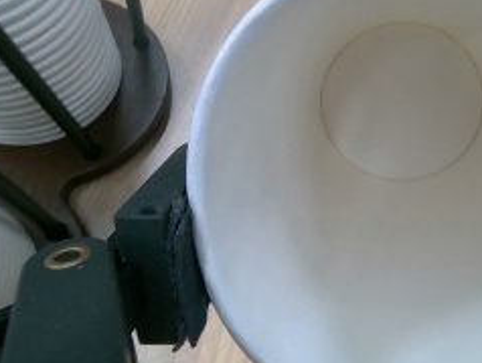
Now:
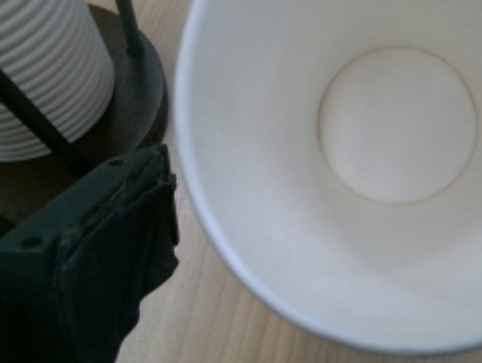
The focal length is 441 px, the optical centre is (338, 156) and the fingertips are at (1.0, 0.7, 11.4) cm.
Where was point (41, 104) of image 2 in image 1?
[58, 91]
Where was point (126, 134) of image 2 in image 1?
[133, 121]
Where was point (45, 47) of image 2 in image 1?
[63, 39]
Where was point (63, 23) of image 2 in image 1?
[79, 17]
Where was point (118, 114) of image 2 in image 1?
[125, 101]
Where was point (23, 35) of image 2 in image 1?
[44, 28]
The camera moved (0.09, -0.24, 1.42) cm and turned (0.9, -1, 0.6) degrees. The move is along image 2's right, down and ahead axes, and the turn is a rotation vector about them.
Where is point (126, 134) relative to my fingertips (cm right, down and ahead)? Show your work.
Match in image 1: (133, 121)
Lens distortion: small
Without the rotation = (133, 121) rotated by (-0.9, 1, -0.6) degrees = (142, 130)
Parallax in x = 142 − 126 = 16 px
Pixels from centre = 142 − 338 = -196 px
Depth = (focal length × move right − pixels from centre × move ahead) / parallax = (441 × 0.09 − (-196) × 1.42) / 16 = (39.69 − (-278.32)) / 16 = 318.01 / 16 = 19.9 cm
Right of the camera = (x − centre x) × depth / focal length = (126 − 338) × 19.9 / 441 = -9.6 cm
Down from the camera = (y − centre y) × depth / focal length = (134 − 156) × 19.9 / 441 = -1.0 cm
Offset = (right, down, depth) − fingertips = (-9.6, -1.0, 19.9) − (1.0, 0.7, 11.4) = (-10.6, -1.7, 8.5) cm
Between the fingers? no
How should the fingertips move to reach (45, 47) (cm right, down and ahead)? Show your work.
Match in image 1: (63, 39)
Lens distortion: small
Without the rotation = (63, 39) rotated by (-0.9, 1, -0.6) degrees = (73, 50)
Parallax in x = 73 − 45 = 28 px
Pixels from centre = 73 − 338 = -265 px
Depth = (focal length × move right − pixels from centre × move ahead) / parallax = (441 × 0.09 − (-265) × 1.42) / 28 = (39.69 − (-376.3)) / 28 = 415.99 / 28 = 14.9 cm
Right of the camera = (x − centre x) × depth / focal length = (45 − 338) × 14.9 / 441 = -9.9 cm
Down from the camera = (y − centre y) × depth / focal length = (47 − 156) × 14.9 / 441 = -3.7 cm
Offset = (right, down, depth) − fingertips = (-9.9, -3.7, 14.9) − (1.0, 0.7, 11.4) = (-10.9, -4.4, 3.5) cm
Between the fingers? no
